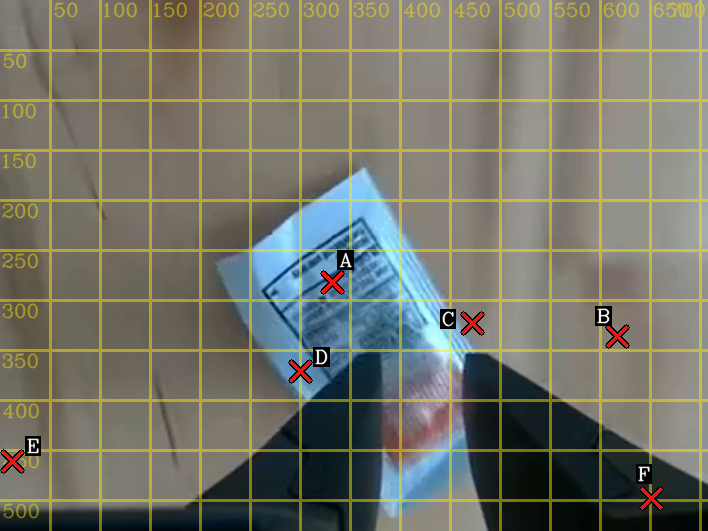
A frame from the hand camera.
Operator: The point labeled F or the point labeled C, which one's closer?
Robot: point labeled F
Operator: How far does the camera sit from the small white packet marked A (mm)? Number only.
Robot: 110
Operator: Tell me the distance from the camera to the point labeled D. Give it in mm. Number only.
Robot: 114
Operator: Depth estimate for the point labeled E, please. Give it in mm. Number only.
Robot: 110
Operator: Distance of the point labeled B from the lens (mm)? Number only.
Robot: 124
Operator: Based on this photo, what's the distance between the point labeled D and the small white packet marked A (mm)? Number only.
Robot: 18
